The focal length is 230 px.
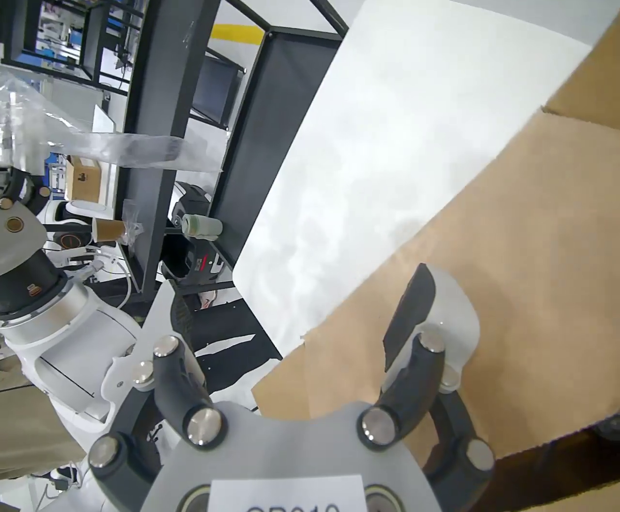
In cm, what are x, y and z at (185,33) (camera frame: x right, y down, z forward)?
(-21.0, -42.6, 40.4)

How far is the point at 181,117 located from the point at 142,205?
0.252 m

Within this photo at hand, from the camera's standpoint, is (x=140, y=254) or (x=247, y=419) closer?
(x=247, y=419)

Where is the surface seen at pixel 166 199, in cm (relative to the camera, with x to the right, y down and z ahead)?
(-28.3, -12.9, 49.8)

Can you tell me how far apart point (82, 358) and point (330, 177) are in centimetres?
38.2

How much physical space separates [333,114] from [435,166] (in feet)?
0.622

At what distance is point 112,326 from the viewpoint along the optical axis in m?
0.247

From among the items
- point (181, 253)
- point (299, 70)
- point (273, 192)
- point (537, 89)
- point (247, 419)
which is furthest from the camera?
point (181, 253)

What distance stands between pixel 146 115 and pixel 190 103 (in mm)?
221

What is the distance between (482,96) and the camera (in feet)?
0.794

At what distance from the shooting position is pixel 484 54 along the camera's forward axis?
0.235m

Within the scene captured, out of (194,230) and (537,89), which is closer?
(537,89)

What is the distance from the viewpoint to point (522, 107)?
219mm

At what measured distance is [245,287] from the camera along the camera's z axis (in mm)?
552

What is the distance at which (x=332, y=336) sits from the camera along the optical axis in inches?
8.25

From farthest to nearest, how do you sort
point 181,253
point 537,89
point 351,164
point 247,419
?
1. point 181,253
2. point 351,164
3. point 537,89
4. point 247,419

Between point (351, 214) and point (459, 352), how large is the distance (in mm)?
305

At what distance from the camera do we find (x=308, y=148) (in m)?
0.407

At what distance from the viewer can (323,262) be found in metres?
0.406

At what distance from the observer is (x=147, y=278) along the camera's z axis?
1.918 feet

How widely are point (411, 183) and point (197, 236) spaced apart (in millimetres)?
783

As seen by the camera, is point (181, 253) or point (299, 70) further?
point (181, 253)

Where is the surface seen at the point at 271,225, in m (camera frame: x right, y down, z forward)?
(-0.058, -0.069, 0.484)
